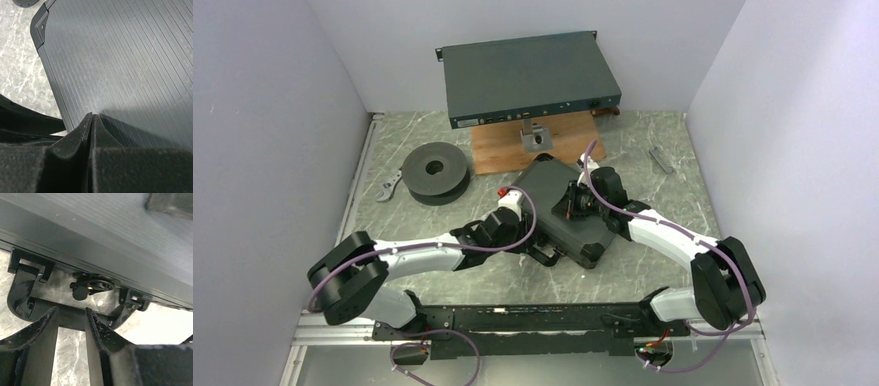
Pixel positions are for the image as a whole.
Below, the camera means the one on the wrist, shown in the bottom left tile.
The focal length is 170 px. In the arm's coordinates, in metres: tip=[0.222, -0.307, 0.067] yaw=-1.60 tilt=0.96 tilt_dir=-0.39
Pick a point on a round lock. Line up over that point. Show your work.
Round lock: at (80, 293)
Going straight down, the gripper lands at: (52, 305)
Offset right in the image ≈ 0.017 m
Offset up in the image ≈ 0.015 m
Image right, in the arm's axes = (cos(yaw), sin(yaw)) = (cos(-1.60), sin(-1.60)) = (-0.029, -1.000)
Image up, in the arm's axes = (-sin(yaw), cos(yaw)) = (1.000, -0.029)
Move = offset right × image right + offset up × image up = 0.017 × (-0.029, -1.000) + 0.015 × (1.000, -0.029) = (0.015, -0.017) m
Target = tip + move = (0.222, -0.307) + (0.015, -0.017) = (0.237, -0.324) m
Length of the move = √(0.015² + (-0.017)²) = 0.023 m
Lined up to begin with (within 0.02 m)? 0.023 ≥ 0.02, so no
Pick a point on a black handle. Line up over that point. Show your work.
Black handle: at (19, 301)
Going straight down, the gripper lands at: (52, 305)
Offset right in the image ≈ -0.039 m
Offset up in the image ≈ 0.007 m
Image right, in the arm's axes = (cos(yaw), sin(yaw)) = (cos(-1.60), sin(-1.60)) = (-0.029, -1.000)
Image up, in the arm's axes = (-sin(yaw), cos(yaw)) = (1.000, -0.029)
Move = offset right × image right + offset up × image up = -0.039 × (-0.029, -1.000) + 0.007 × (1.000, -0.029) = (0.008, 0.039) m
Target = tip + move = (0.222, -0.307) + (0.008, 0.039) = (0.230, -0.268) m
Length of the move = √(0.008² + 0.039²) = 0.040 m
Lined up to begin with (within 0.02 m)? 0.040 ≥ 0.02, so no
